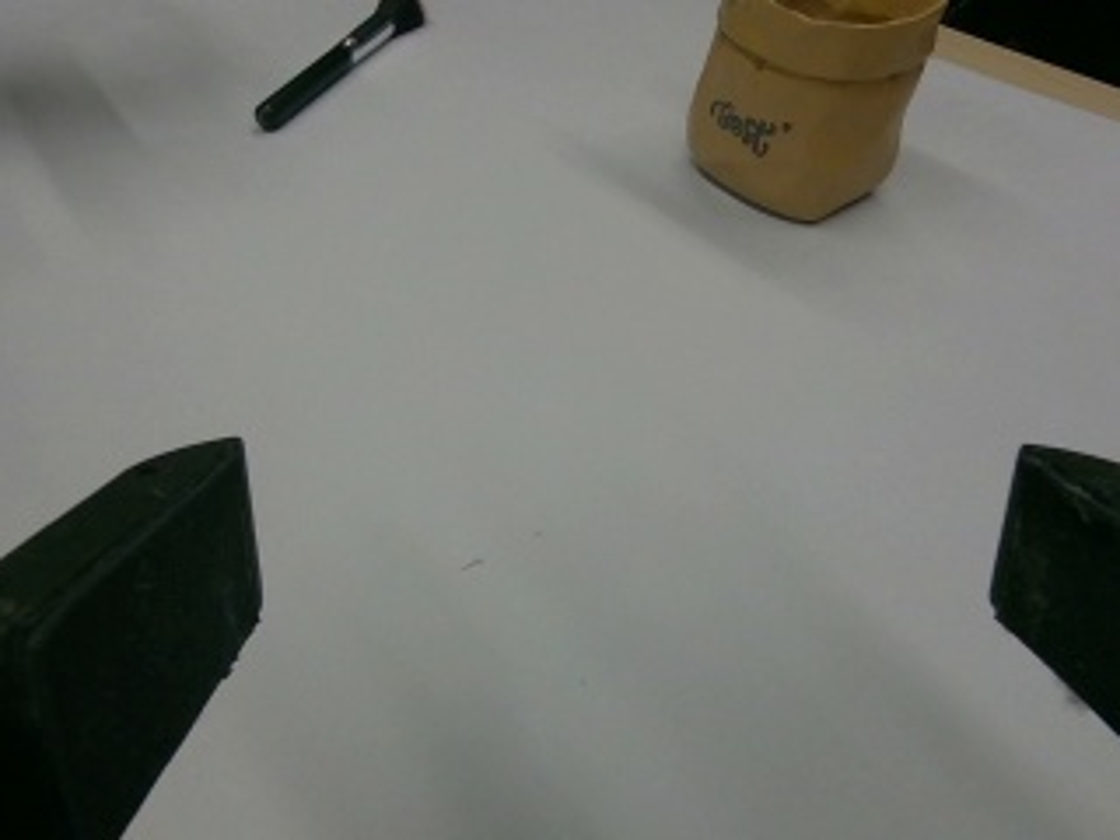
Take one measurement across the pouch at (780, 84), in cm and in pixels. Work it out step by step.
Actual size ≈ 7.6 cm
Opposite edges: (706, 62), (900, 121)
Size in the image = √((900 − 706)² + (121 − 62)²) = 203 px
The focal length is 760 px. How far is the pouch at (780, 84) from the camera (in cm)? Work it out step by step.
Depth = focal length × actual size ÷ size in the image = 760 × 7.6 ÷ 203 = 28.5 cm
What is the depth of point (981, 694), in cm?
17.1
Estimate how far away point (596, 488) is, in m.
0.21
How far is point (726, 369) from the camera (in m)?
0.24
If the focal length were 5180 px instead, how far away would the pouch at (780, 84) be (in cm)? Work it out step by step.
Depth = focal length × actual size ÷ size in the image = 5180 × 7.6 ÷ 203 = 193.9 cm
